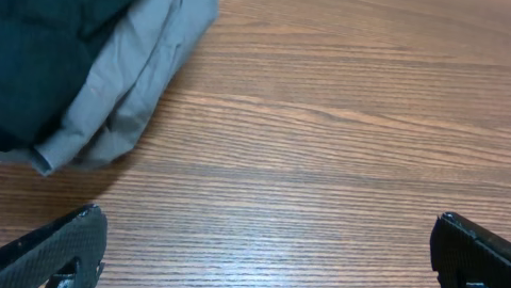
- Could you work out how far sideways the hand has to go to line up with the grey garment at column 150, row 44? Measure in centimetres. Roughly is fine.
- 7 cm left
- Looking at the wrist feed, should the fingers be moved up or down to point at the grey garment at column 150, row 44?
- up
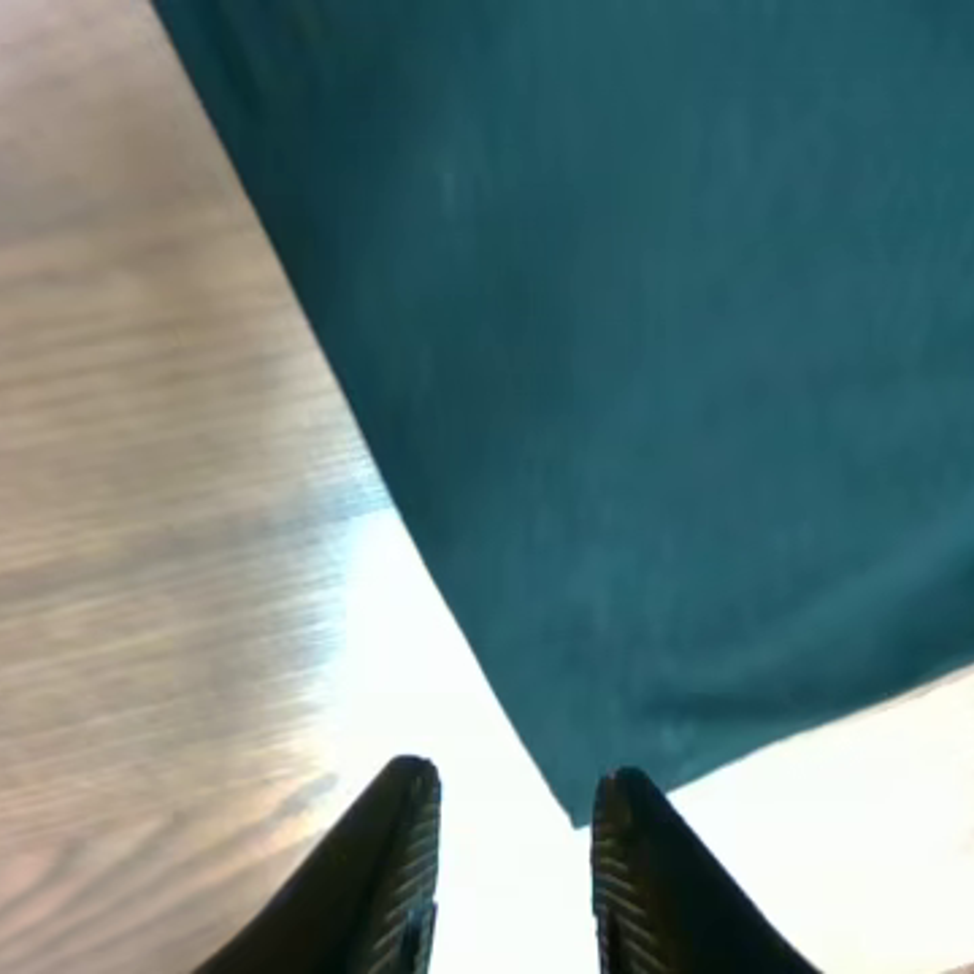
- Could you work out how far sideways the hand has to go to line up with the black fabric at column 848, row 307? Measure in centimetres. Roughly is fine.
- 8 cm right
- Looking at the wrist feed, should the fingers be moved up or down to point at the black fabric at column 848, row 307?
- up
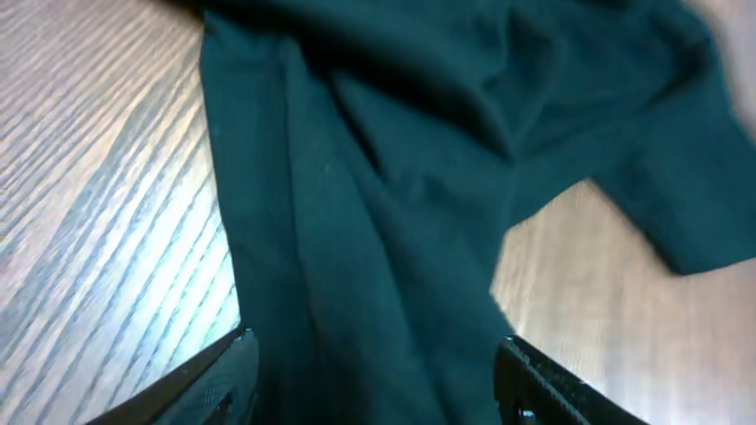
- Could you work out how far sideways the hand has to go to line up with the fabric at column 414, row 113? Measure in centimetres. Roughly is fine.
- 2 cm right
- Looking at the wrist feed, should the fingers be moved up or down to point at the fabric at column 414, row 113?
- up
